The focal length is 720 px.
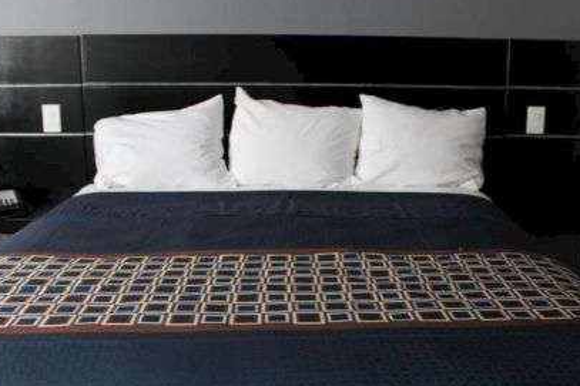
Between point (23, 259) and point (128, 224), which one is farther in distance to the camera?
point (128, 224)

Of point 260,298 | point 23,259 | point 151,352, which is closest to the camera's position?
point 151,352

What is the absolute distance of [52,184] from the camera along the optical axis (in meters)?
3.04

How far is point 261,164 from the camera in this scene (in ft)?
8.99

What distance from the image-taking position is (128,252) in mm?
1941

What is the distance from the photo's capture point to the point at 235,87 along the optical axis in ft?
9.74

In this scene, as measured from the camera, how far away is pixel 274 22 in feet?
9.77

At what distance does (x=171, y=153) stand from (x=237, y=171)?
0.26 metres

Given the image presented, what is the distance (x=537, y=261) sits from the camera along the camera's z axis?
186 cm

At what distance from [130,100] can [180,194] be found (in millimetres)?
604

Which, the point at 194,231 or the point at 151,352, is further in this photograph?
the point at 194,231

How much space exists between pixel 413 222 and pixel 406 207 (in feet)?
0.53

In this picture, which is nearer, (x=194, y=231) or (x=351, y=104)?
(x=194, y=231)

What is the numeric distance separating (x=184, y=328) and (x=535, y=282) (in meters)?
0.83

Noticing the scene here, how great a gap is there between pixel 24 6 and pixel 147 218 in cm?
122

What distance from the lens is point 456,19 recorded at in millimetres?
2998

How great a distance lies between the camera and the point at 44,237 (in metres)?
2.11

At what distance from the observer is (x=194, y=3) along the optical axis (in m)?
2.96

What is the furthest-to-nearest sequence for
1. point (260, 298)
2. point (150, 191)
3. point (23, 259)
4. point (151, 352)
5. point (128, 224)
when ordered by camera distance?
1. point (150, 191)
2. point (128, 224)
3. point (23, 259)
4. point (260, 298)
5. point (151, 352)

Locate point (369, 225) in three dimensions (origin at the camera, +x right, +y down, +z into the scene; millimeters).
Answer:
(249, 102, 2221)

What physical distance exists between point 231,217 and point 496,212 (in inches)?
35.0

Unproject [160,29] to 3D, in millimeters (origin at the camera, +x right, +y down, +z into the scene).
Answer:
(-529, -669, 2977)

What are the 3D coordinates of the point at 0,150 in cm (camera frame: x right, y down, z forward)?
(-120, -18, 302)
